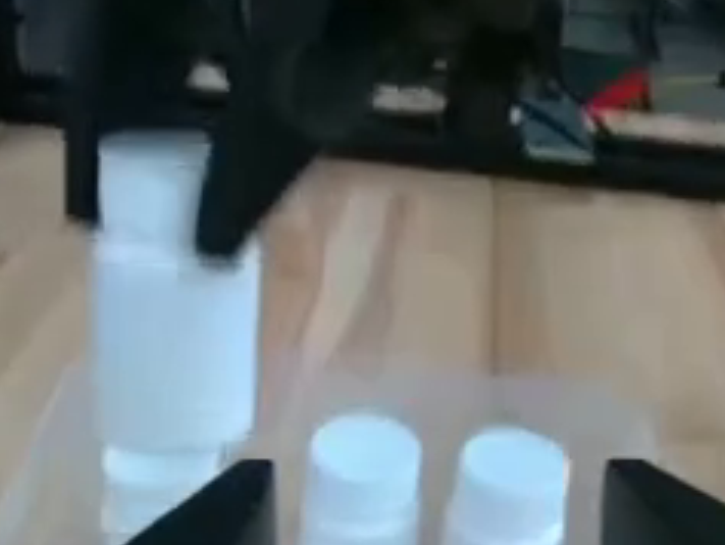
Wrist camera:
Given that the small white pill bottle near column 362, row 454 won't move, must the cap near column 512, row 476 go left or right to reach it?
[a] left
[b] right
[a]
Is the cap near column 512, row 476 less than 2 inches wide?
[a] Yes
[b] No
[a]
